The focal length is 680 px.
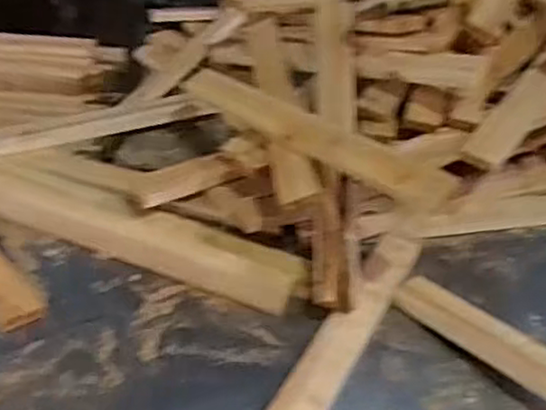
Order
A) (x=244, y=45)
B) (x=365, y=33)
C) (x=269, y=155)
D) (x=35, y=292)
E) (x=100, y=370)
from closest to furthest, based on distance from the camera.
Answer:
1. (x=100, y=370)
2. (x=35, y=292)
3. (x=269, y=155)
4. (x=365, y=33)
5. (x=244, y=45)

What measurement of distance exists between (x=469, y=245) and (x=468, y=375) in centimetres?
25.6

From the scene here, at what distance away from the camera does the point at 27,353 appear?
75.1 centimetres

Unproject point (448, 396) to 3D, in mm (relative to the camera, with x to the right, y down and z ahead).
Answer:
(196, 215, 766)

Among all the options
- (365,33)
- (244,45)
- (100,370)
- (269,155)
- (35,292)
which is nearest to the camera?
(100,370)

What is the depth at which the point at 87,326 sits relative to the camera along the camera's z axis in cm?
78.9

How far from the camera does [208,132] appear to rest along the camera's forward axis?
3.760 feet

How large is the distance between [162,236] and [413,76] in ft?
1.394

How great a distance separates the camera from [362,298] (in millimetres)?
832

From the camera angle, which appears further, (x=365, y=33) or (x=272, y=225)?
(x=365, y=33)

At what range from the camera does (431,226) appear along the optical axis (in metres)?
1.025

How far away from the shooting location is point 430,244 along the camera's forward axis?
3.262 feet

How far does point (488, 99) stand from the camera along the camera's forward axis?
101.3 centimetres

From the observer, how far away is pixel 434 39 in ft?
3.423

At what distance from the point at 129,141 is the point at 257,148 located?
0.294m

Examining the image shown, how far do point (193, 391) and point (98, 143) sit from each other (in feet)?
2.380

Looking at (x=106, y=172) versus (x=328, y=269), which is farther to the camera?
(x=106, y=172)

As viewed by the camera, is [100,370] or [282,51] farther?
[282,51]

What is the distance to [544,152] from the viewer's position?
1157 mm

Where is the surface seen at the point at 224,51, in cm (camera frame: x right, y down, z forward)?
(-8.6, -27.1, 120.5)

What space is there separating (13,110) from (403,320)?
0.938 metres

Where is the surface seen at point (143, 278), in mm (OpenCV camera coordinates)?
(-163, 93, 861)

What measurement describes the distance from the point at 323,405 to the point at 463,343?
0.676ft
